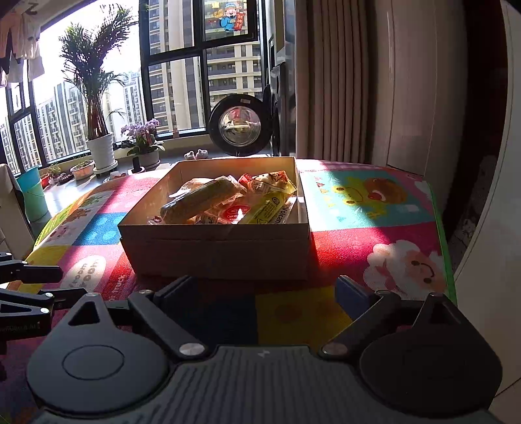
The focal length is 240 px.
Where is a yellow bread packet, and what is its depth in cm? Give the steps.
Location: (261, 214)
Endpoints: (257, 203), (272, 217)
Span in pixels = sqrt((272 - 257)^2 + (217 - 203)^2) = 21 px
Actual span: about 2.6 cm
Depth = focal length * actual span / span in pixels = 240 * 2.6 / 21 = 29.7 cm
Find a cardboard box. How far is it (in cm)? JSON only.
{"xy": [241, 250], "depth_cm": 23.7}
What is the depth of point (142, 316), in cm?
6.9
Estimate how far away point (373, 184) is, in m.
0.447
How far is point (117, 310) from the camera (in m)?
0.077
